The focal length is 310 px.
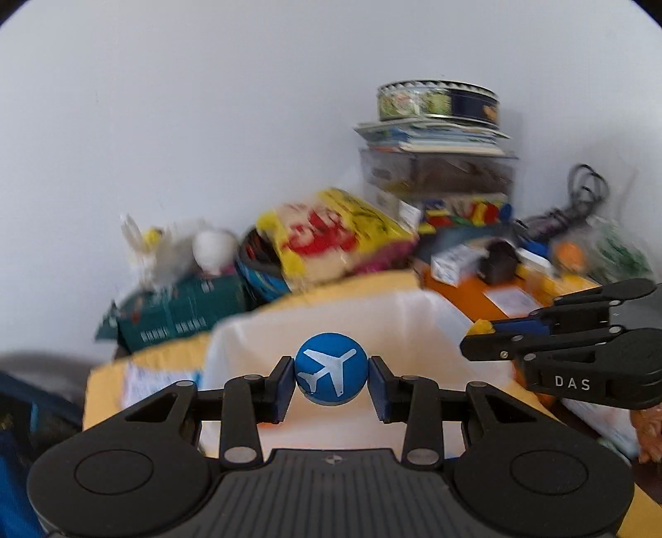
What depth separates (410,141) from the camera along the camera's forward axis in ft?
1.514

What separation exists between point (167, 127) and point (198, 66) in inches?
6.05

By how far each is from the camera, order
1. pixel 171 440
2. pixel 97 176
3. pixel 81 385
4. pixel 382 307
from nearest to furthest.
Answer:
pixel 171 440 → pixel 382 307 → pixel 97 176 → pixel 81 385

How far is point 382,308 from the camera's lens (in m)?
0.368

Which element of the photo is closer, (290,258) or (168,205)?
(290,258)

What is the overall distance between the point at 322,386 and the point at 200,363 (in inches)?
15.02

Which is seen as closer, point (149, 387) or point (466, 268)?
point (149, 387)

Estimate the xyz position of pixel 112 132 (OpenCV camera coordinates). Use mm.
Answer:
(-467, -346, 468)

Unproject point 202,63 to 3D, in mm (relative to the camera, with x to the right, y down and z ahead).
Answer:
(-275, -496, 480)

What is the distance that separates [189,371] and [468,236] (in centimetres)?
56.6

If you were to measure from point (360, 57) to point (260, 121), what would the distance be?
30.2 cm

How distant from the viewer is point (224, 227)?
66.5 centimetres

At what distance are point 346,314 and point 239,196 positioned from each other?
43.9 centimetres

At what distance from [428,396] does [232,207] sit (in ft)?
2.167

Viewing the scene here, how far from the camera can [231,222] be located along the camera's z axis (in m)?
0.665

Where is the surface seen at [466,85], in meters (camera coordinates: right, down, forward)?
(0.235, -0.363, 0.407)

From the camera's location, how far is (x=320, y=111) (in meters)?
0.628

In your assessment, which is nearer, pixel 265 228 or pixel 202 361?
pixel 202 361

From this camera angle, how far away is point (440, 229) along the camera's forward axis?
0.565m

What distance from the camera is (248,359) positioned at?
1.163 ft

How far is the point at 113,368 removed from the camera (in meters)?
0.400

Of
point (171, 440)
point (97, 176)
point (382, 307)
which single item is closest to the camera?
point (171, 440)

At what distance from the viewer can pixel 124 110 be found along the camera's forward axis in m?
0.458
